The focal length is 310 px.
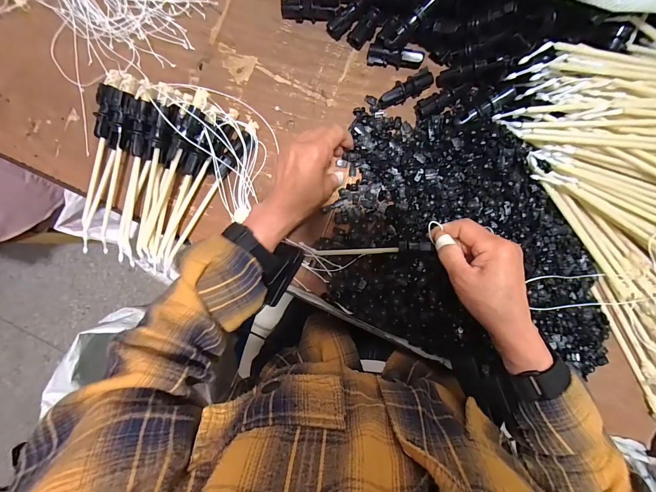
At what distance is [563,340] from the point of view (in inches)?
13.97

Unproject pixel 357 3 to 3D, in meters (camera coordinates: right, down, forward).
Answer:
(0.036, -0.292, 0.380)

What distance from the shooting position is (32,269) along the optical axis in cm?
117.2

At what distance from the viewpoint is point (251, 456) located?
0.598ft

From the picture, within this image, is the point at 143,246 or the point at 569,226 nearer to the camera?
the point at 569,226

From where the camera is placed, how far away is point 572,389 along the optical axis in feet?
0.87

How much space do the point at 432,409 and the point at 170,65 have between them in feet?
1.65

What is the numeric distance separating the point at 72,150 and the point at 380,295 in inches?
17.92

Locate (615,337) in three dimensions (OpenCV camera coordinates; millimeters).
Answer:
(335, 106, 367)

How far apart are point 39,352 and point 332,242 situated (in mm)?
1340

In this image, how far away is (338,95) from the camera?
1.323 feet

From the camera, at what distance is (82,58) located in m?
0.42

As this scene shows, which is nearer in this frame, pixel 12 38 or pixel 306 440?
pixel 306 440

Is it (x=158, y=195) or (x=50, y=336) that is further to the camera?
(x=50, y=336)

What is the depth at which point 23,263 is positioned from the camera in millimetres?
1164

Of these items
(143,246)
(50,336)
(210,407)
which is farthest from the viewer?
(50,336)

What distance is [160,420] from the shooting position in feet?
0.73

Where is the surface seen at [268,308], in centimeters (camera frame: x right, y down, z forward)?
(-11.2, 11.8, 59.5)

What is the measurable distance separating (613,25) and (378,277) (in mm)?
342

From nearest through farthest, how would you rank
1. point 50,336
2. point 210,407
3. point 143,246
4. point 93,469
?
point 93,469 < point 210,407 < point 143,246 < point 50,336

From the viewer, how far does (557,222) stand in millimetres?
360

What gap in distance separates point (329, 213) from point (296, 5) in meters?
0.26

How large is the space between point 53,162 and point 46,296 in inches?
39.64
